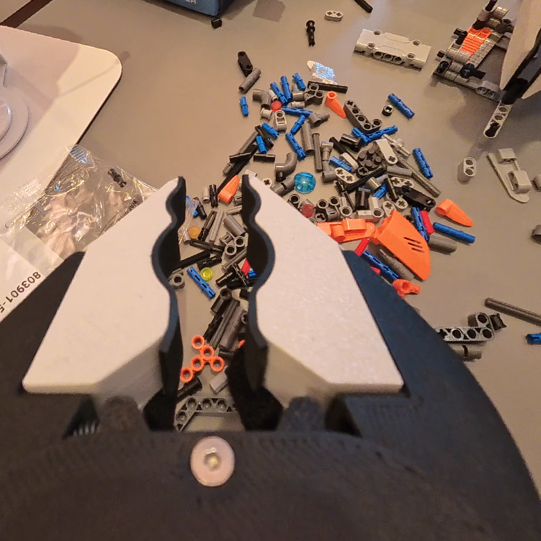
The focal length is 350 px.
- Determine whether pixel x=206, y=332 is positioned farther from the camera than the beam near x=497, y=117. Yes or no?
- no
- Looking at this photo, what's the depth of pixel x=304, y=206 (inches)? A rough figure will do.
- 9 inches
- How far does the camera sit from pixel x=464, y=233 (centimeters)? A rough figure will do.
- 24 centimeters
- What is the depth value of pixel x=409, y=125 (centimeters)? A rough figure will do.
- 27 centimeters
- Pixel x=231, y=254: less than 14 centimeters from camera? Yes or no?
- no
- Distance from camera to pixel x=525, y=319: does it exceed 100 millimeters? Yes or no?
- yes
